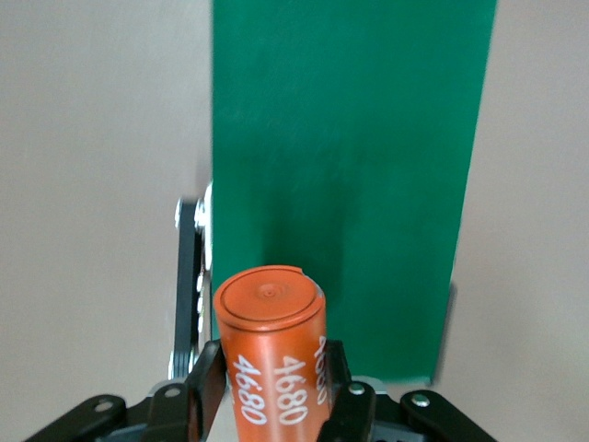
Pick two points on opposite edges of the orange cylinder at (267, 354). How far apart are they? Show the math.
Actual size ≈ 3.9 cm
Edge pixels: (225, 355), (324, 353)
Size in the image = sqrt((324 - 225)^2 + (355 - 353)^2) = 99 px
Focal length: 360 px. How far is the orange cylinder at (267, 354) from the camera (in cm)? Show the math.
Distance from the camera = focal length * actual size / size in the image = 360 * 3.9 / 99 = 14.2 cm
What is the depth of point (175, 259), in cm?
28.1
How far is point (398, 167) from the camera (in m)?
0.200
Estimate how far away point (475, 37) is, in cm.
18.4
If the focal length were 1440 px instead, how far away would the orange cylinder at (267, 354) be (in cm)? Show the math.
Distance from the camera = focal length * actual size / size in the image = 1440 * 3.9 / 99 = 56.7 cm
